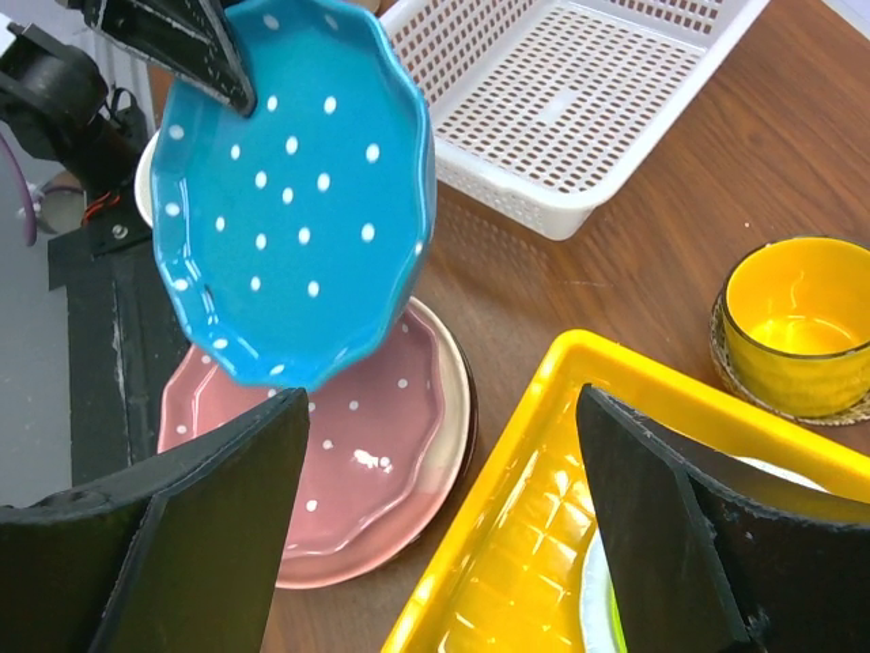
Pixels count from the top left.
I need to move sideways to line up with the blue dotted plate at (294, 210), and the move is 7.8 centimetres left.
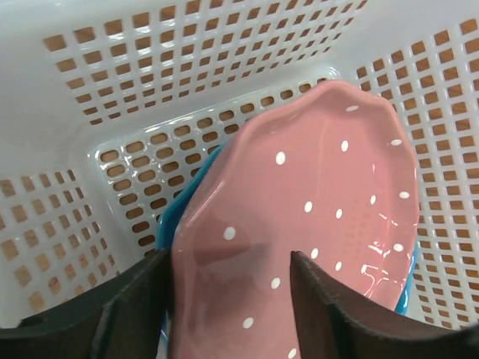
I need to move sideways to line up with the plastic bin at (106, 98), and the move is 6.1 centimetres left.
